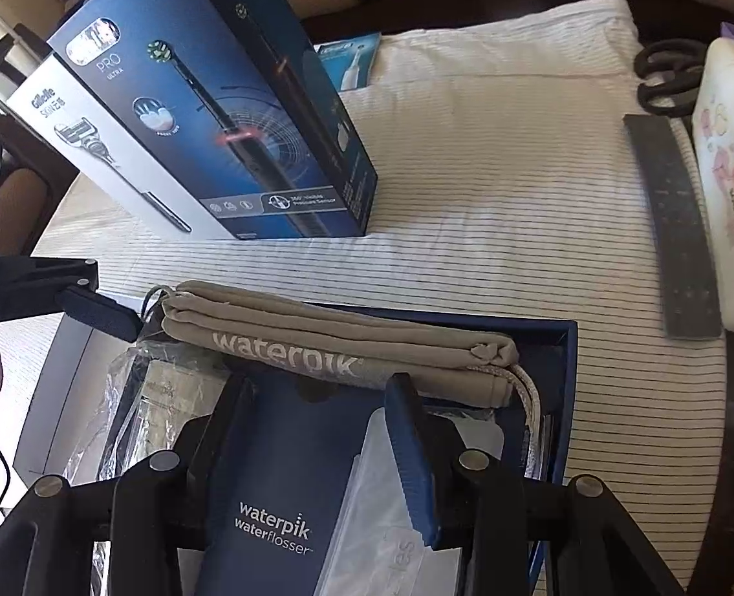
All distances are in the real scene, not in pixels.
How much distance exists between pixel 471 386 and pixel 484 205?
0.213 m

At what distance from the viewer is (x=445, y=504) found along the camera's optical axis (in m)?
0.071

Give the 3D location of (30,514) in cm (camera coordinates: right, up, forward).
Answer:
(-6.1, -4.3, 4.6)

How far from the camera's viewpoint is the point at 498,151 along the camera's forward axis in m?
0.325

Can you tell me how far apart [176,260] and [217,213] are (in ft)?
0.213

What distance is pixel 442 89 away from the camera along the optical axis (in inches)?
14.47

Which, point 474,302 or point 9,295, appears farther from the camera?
point 474,302

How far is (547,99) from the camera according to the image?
0.348 meters

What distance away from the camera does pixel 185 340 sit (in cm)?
15.5

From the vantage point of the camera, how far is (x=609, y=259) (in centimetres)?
27.2

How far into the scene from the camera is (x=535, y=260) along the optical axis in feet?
0.909

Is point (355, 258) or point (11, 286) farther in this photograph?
point (355, 258)

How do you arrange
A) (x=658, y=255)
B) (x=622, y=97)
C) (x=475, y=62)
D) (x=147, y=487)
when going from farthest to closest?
1. (x=475, y=62)
2. (x=622, y=97)
3. (x=658, y=255)
4. (x=147, y=487)

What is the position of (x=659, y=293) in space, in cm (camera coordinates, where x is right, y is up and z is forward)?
(22.7, 0.1, 24.7)

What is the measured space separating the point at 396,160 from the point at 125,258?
0.827ft

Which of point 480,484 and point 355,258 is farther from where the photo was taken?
point 355,258

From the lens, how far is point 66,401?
247mm

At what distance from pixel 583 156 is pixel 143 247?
1.335 feet

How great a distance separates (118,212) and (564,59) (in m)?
0.495

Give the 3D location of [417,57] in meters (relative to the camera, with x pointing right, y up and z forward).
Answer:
(0.065, 0.270, 0.393)

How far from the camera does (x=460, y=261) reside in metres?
0.281

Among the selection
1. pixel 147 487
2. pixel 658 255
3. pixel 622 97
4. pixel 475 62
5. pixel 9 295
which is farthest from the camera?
pixel 475 62

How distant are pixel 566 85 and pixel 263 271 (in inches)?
14.78
